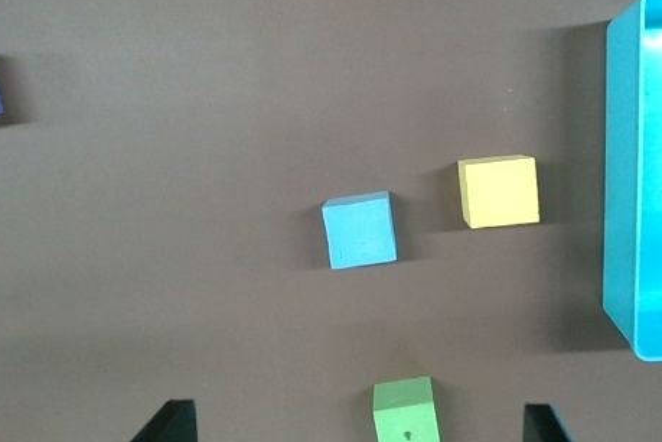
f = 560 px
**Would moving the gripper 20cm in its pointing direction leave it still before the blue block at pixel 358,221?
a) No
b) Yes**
b

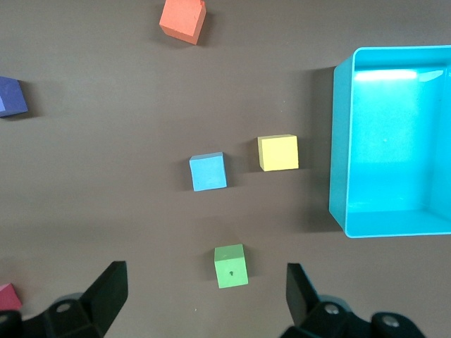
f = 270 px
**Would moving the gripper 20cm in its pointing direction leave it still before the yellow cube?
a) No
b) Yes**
b

